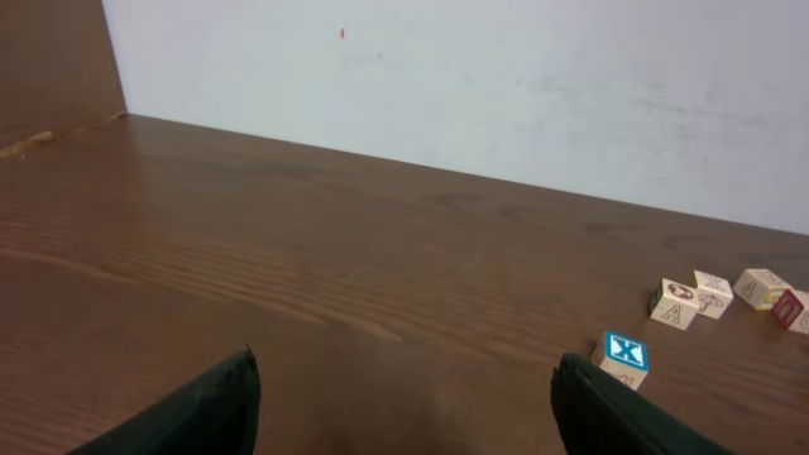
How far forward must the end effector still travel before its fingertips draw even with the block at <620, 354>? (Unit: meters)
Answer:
0.154 m.
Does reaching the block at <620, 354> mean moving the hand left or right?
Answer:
Right.
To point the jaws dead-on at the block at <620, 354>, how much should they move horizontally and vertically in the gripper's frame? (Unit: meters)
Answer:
Right: 0.153 m; down: 0.139 m.
